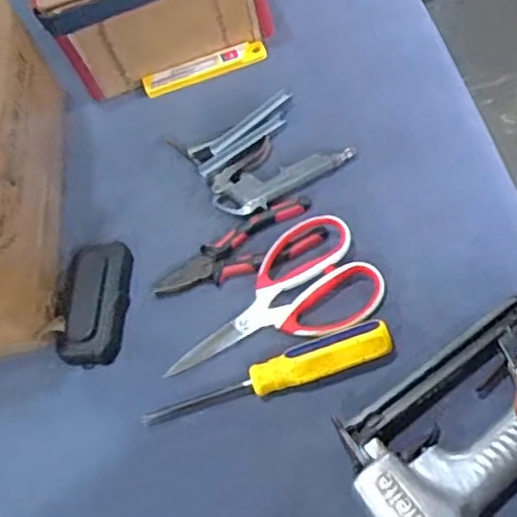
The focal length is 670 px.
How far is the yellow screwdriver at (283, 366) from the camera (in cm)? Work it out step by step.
Edges: (143, 421), (391, 335)
True span parallel to the image plane ≈ 20.5 cm
Span in pixels = √((391 - 143)² + (421 - 335)²) = 262 px
Distance = focal length · true span / span in pixels = 670 · 20.5 / 262 = 52.4 cm
